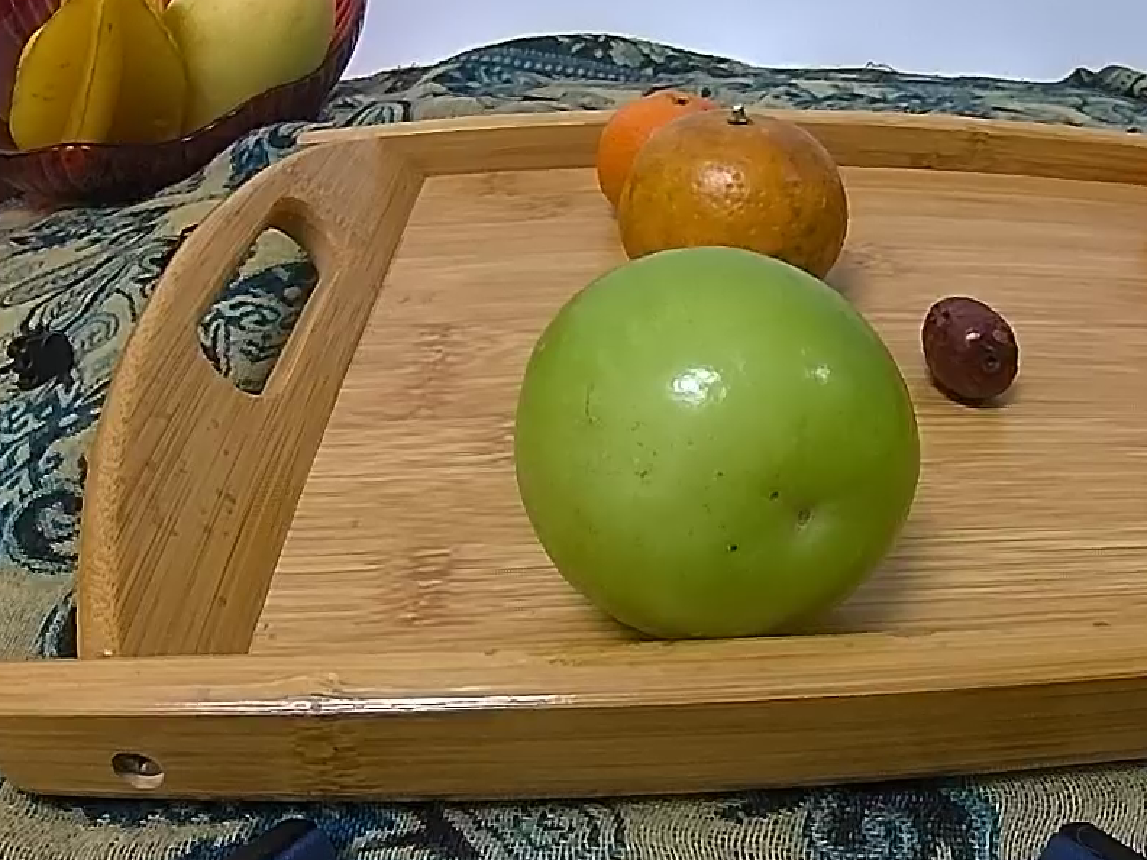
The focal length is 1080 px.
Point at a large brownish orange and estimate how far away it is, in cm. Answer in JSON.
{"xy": [752, 181], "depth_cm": 22.3}
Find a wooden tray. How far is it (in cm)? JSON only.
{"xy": [1137, 555], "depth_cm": 18.8}
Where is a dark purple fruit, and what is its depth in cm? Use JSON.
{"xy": [969, 345], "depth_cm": 21.5}
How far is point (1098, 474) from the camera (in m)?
0.207
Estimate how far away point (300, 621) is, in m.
0.172
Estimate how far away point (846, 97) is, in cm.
47.0
